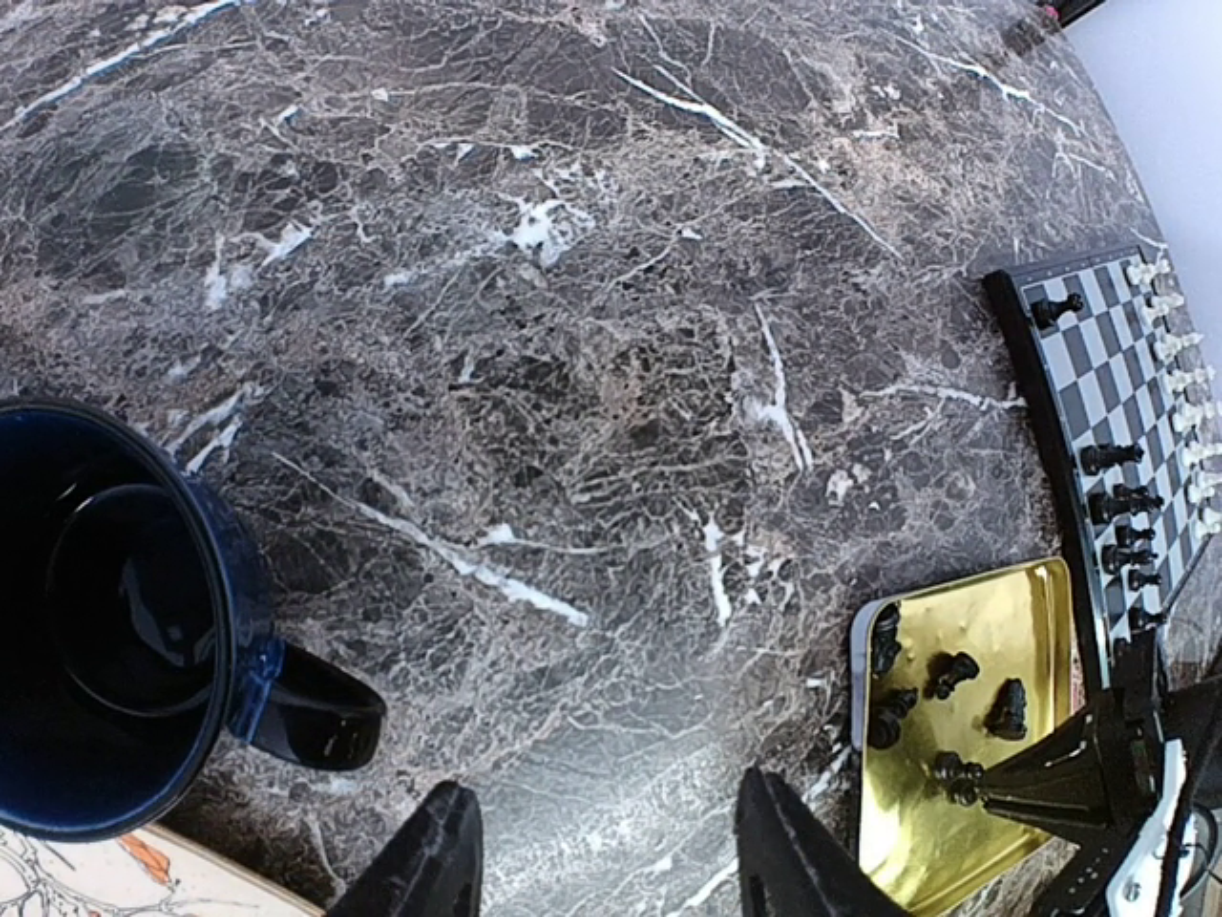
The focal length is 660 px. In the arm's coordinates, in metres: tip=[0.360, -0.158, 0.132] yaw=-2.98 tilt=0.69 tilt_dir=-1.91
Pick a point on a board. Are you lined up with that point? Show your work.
Board: pixel (1093, 377)
Where the gripper would land, going straight down: (470, 690)
Error right in the image ≈ 0.379 m
Error up in the image ≈ 0.145 m
Image right, in the arm's axes = (cos(yaw), sin(yaw)) = (cos(-2.98), sin(-2.98)) = (-0.987, -0.161)
Image up, in the arm's axes = (-sin(yaw), cos(yaw)) = (0.161, -0.987)
Move = error right × image right + error up × image up = 0.379 × (-0.987, -0.161) + 0.145 × (0.161, -0.987) = (-0.351, -0.204) m
New position = tip + move = (0.360, -0.158) + (-0.351, -0.204) = (0.009, -0.362) m
Length of the move = √((-0.351)² + (-0.204)²) = 0.406 m
Lined up (within 0.02 m)? 0.406 ≥ 0.02, so no
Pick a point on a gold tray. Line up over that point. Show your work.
Gold tray: pixel (927, 849)
Where the gripper would land, going straight down: (470, 690)
Error right in the image ≈ 0.217 m
Error up in the image ≈ -0.109 m
Image right, in the arm's axes = (cos(yaw), sin(yaw)) = (cos(-2.98), sin(-2.98)) = (-0.987, -0.161)
Image up, in the arm's axes = (-sin(yaw), cos(yaw)) = (0.161, -0.987)
Move = error right × image right + error up × image up = 0.217 × (-0.987, -0.161) + (-0.109) × (0.161, -0.987) = (-0.232, 0.073) m
New position = tip + move = (0.360, -0.158) + (-0.232, 0.073) = (0.128, -0.085) m
Length of the move = √((-0.232)² + 0.073²) = 0.243 m
Lined up to begin with (within 0.02 m)? 0.243 ≥ 0.02, so no
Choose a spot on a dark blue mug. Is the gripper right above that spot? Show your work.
Dark blue mug: pixel (142, 648)
Where the gripper would land, going straight down: (470, 690)
Error right in the image ≈ -0.107 m
Error up in the image ≈ 0.010 m
Image right, in the arm's axes = (cos(yaw), sin(yaw)) = (cos(-2.98), sin(-2.98)) = (-0.987, -0.161)
Image up, in the arm's axes = (-sin(yaw), cos(yaw)) = (0.161, -0.987)
Move = error right × image right + error up × image up = -0.107 × (-0.987, -0.161) + 0.010 × (0.161, -0.987) = (0.107, 0.007) m
New position = tip + move = (0.360, -0.158) + (0.107, 0.007) = (0.467, -0.151) m
Length of the move = √(0.107² + 0.007²) = 0.107 m
Lined up (within 0.02 m)? 0.107 ≥ 0.02, so no
